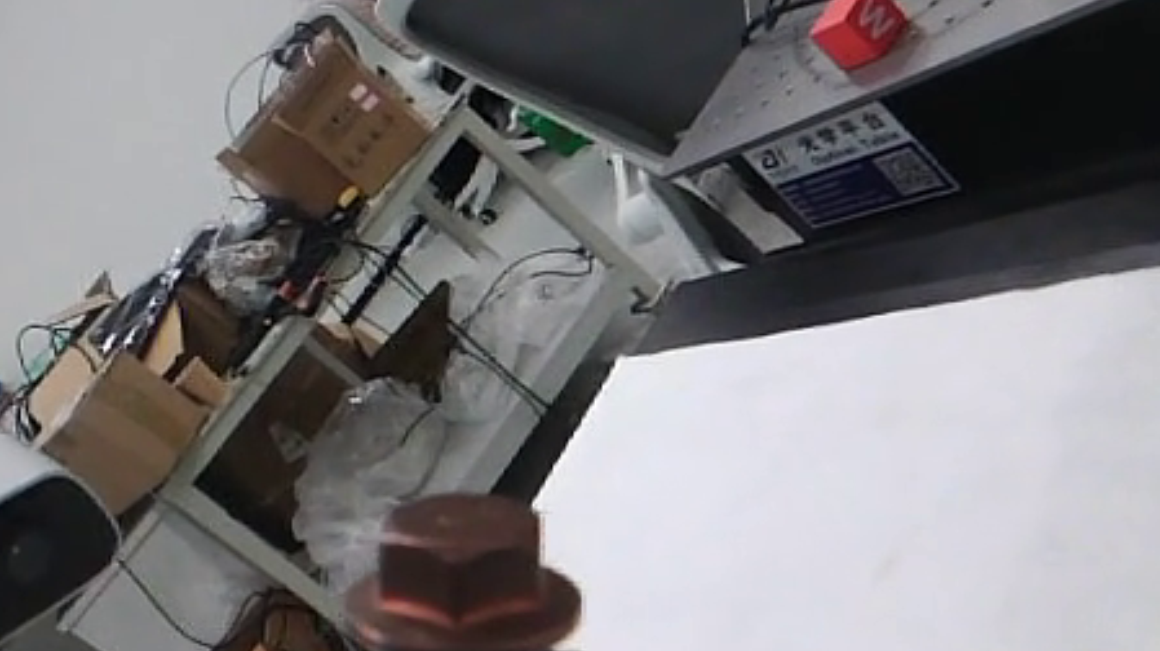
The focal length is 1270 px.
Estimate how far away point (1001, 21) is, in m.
0.590
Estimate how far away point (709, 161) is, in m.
0.790
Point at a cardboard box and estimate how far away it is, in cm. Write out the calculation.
Location: (342, 127)
Edges: (282, 196), (384, 79)
Size in the image = sqrt((384 - 282)^2 + (196 - 79)^2) = 155 px
True size ≈ 31.1 cm
Depth = focal length * true size / size in the image = 1270 * 31.1 / 155 = 254.8 cm
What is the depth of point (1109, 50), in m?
0.552
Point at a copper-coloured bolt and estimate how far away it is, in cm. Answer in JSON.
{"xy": [461, 585], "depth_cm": 10.2}
